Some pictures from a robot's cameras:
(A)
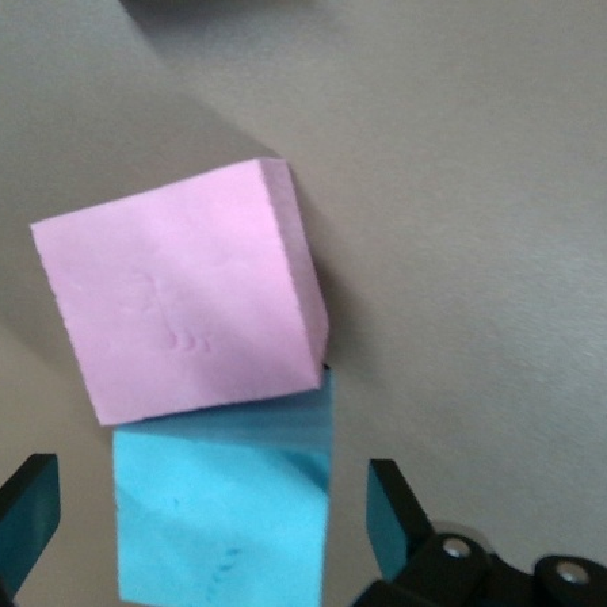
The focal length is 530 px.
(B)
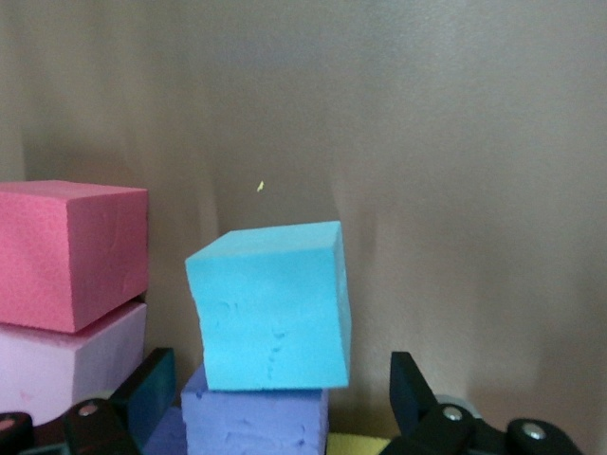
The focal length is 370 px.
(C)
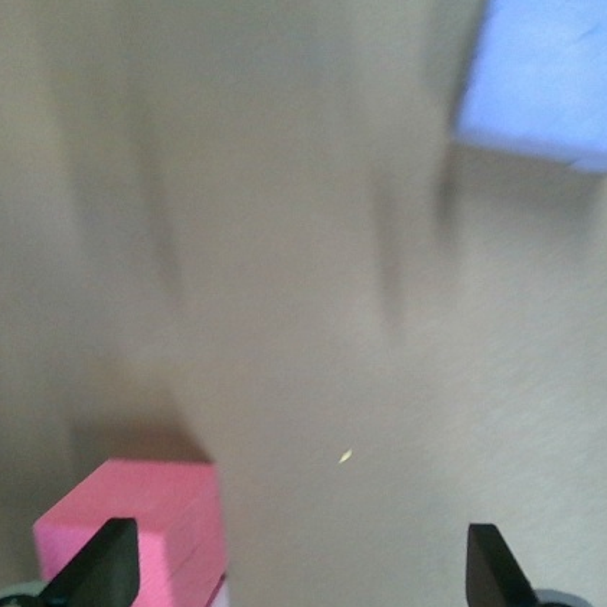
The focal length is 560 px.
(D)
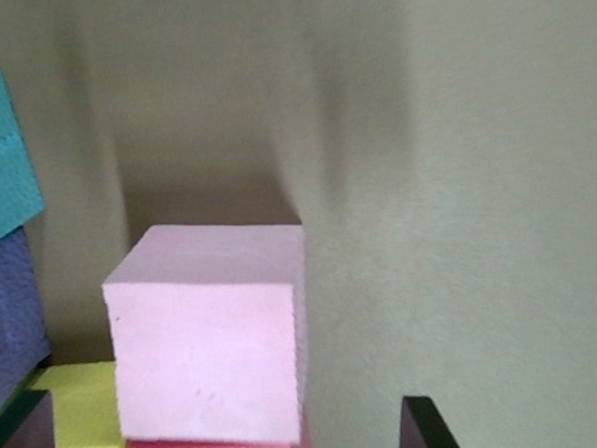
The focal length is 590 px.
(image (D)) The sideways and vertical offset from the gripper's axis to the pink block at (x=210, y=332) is 1 centimetre left and 2 centimetres up.
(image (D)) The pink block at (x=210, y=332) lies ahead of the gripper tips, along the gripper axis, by 2 centimetres.
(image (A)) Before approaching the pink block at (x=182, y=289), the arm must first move 1 centimetre left and 6 centimetres up.
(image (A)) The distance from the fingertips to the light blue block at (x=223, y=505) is 2 centimetres.
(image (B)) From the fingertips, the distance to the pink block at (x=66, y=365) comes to 10 centimetres.
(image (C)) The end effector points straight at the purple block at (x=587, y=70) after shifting 8 centimetres right and 14 centimetres up.
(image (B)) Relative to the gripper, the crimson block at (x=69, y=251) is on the left.
